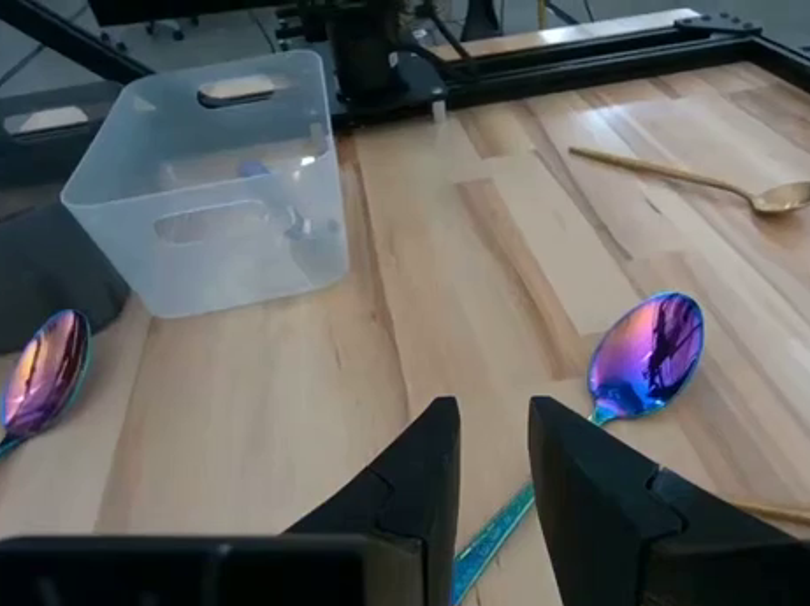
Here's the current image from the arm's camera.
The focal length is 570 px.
The gripper backs away from the gold spoon located at [786, 199] by moving to the left.
The gripper backs away from the iridescent purple spoon located at [649, 352] by moving to the left.
Sliding the gold spoon located at [786, 199] over to the iridescent purple spoon located at [649, 352] would move it in the image in this vertical direction: down.
